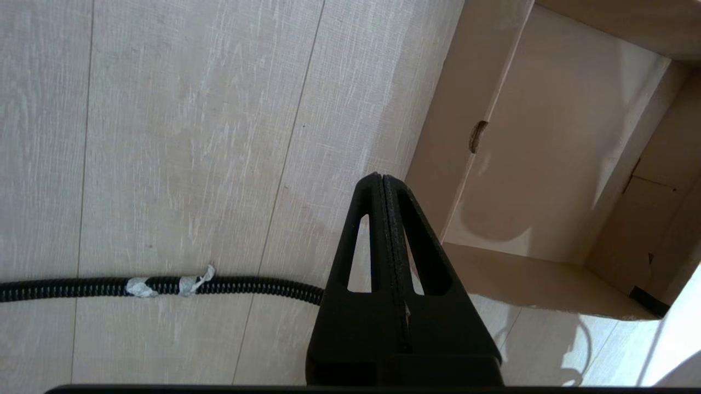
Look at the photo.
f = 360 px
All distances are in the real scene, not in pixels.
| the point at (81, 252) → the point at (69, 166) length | 9.8 cm |
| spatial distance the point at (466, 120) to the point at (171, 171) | 30.8 cm |
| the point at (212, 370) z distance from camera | 47.2 cm |
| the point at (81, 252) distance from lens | 39.1 cm |
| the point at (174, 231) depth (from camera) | 40.3 cm |
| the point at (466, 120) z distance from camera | 32.5 cm |
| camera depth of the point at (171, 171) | 38.2 cm |
